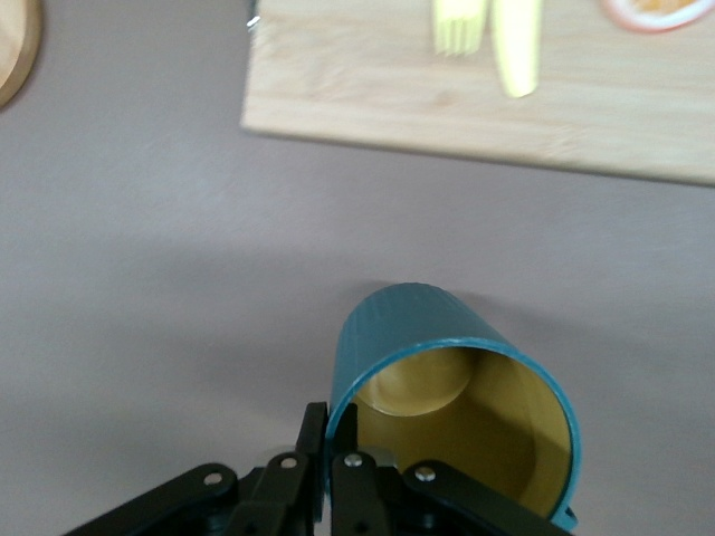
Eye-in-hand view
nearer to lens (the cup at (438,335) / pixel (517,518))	pixel (517,518)
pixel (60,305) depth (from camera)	31.9 cm
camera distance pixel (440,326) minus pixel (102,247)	-16.1 cm
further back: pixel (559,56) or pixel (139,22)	pixel (139,22)
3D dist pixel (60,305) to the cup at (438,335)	30.7 cm
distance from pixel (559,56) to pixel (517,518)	22.1 cm
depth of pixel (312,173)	27.5 cm
